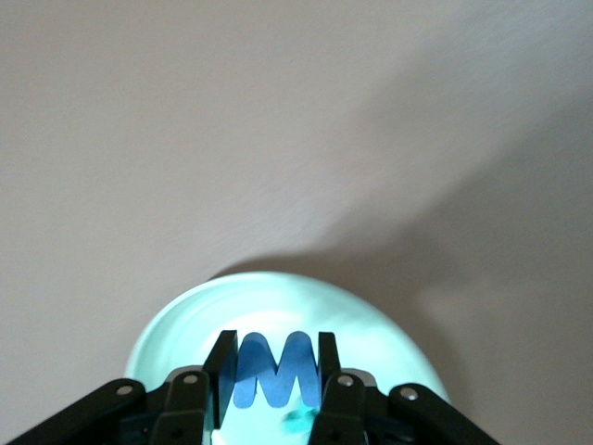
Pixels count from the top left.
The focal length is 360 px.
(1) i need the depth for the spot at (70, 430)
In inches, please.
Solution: 3.6
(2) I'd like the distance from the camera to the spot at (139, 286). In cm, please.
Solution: 24.8
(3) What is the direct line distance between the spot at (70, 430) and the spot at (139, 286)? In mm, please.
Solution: 166
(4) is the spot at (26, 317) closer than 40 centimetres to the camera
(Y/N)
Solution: Y
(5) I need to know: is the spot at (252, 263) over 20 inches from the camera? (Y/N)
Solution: N
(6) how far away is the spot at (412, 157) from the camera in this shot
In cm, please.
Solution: 19.4
